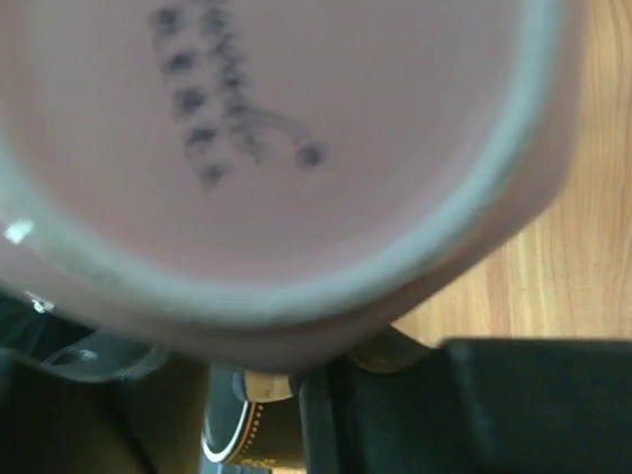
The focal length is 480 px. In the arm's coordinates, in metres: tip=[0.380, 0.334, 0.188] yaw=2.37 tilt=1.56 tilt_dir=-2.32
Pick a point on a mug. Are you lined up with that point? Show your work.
Mug: pixel (158, 153)
Going straight down, the gripper lands at: (588, 356)
Offset right in the image ≈ 0.069 m, after correcting for the viewing angle (in raw pixels, the point is left of the landing spot)
Offset up in the image ≈ -0.032 m, after correcting for the viewing angle (in raw pixels, the point is above the landing spot)
Image right, in the arm's axes = (cos(yaw), sin(yaw)) = (cos(2.37), sin(2.37)) = (-0.717, 0.697)
Image up, in the arm's axes = (-sin(yaw), cos(yaw)) = (-0.697, -0.717)
Move = offset right × image right + offset up × image up = 0.069 × (-0.717, 0.697) + (-0.032) × (-0.697, -0.717) = (-0.027, 0.071) m
Goal = tip + move = (0.380, 0.334) + (-0.027, 0.071) = (0.353, 0.405) m
Distance to move = √((-0.027)² + 0.071²) = 0.076 m
Lined up (within 0.02 m)? 0.076 ≥ 0.02, so no
